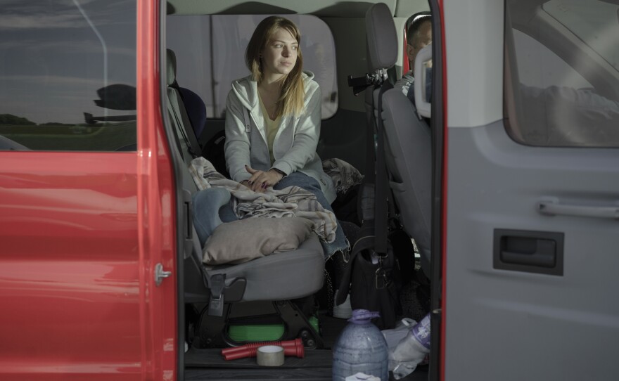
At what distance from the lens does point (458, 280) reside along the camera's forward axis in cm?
229

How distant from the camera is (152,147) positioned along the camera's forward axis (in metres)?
2.33

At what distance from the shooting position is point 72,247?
2.37 m

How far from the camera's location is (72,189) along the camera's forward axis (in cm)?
233

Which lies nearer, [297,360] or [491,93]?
[491,93]

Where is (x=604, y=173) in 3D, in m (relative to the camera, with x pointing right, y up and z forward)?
(0.80, 0.05, 2.12)

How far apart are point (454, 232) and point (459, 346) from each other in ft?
1.12

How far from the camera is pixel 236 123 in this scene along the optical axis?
3.99 metres

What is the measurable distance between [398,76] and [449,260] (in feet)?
7.59

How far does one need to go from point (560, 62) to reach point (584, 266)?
23.5 inches

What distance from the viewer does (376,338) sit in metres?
2.78

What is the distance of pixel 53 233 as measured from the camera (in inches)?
92.5

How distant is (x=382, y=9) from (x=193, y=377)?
4.94ft

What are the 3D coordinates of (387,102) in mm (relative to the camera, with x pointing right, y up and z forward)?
(288, 327, 2908)

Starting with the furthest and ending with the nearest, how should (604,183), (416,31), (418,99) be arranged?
(416,31)
(418,99)
(604,183)

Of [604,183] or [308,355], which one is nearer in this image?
[604,183]

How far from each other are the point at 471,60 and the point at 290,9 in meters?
2.26

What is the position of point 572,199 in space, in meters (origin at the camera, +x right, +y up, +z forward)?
(0.72, -0.02, 2.15)

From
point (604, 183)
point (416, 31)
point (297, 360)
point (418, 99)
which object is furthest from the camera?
point (416, 31)

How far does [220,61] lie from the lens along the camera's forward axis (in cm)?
450

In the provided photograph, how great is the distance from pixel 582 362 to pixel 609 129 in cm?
66

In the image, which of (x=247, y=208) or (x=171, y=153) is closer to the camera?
(x=171, y=153)

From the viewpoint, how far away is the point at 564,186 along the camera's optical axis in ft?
7.07
